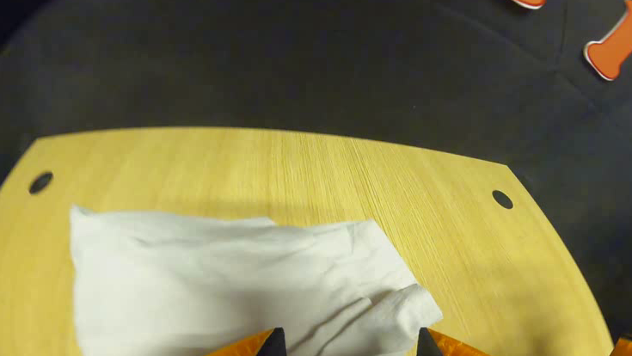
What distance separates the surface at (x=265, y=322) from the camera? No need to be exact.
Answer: 9 in
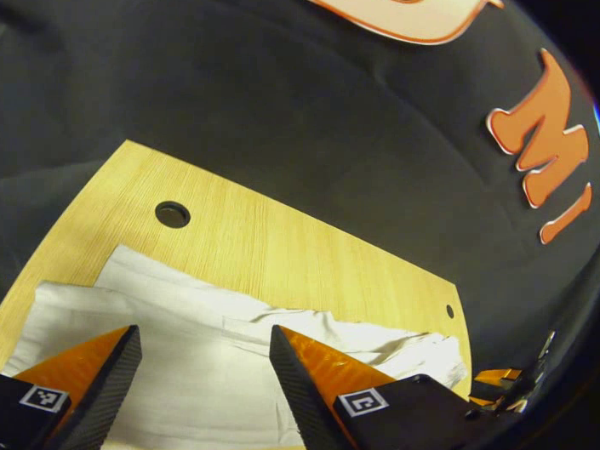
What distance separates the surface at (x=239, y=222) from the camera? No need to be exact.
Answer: 17 in
